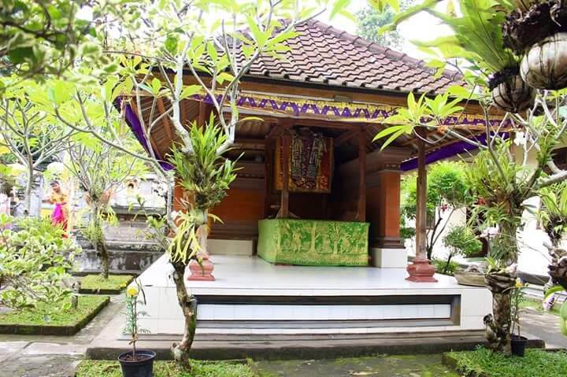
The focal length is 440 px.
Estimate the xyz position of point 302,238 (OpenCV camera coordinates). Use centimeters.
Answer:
(31, 84, 742)

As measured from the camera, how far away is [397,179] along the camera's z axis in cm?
833

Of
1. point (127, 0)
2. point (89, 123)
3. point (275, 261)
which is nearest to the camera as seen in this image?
point (127, 0)

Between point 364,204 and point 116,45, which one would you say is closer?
point 116,45

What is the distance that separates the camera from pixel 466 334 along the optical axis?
5.43 metres

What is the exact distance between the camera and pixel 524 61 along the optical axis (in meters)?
1.90

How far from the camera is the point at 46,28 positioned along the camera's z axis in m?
1.22

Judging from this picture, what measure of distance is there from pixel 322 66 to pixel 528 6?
438cm

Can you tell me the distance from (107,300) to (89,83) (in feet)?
22.3

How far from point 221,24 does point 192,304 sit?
2.20 metres

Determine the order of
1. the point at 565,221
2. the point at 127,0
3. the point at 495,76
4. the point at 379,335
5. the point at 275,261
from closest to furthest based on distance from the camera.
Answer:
1. the point at 127,0
2. the point at 495,76
3. the point at 565,221
4. the point at 379,335
5. the point at 275,261

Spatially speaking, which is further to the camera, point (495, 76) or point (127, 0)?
point (495, 76)

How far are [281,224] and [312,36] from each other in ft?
11.8

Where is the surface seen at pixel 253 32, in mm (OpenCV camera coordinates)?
(-200, -1056, 3012)

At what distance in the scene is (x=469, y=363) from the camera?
4246 millimetres

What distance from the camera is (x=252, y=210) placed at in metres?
9.77

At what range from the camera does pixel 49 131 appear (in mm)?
7785

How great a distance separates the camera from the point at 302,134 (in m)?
8.52

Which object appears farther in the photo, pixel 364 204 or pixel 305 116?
pixel 364 204

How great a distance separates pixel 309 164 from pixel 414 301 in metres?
3.81

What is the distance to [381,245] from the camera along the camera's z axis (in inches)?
318

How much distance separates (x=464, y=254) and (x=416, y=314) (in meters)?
5.04

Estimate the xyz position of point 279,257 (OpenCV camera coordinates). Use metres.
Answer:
(-0.07, 1.15, 7.37)
